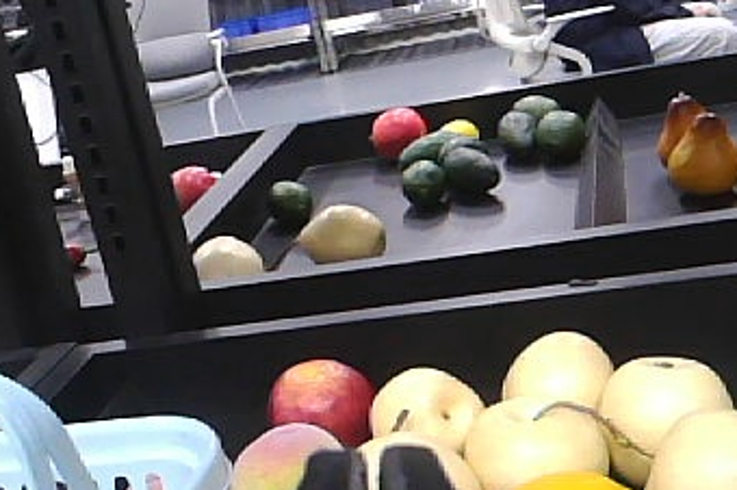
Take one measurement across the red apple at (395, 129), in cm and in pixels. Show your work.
Actual span ≈ 7.8 cm
Edges: (373, 148), (415, 113)
Span in the image = √((415 − 373)² + (148 − 113)²) = 55 px
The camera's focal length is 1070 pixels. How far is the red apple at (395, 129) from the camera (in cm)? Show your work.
Distance from the camera = focal length × actual span / span in the image = 1070 × 7.8 / 55 = 151.7 cm
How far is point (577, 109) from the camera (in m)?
1.547
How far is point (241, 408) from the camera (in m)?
0.870
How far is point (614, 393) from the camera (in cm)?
65.1
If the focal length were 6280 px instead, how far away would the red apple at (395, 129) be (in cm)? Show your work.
Distance from the camera = focal length × actual span / span in the image = 6280 × 7.8 / 55 = 890.6 cm
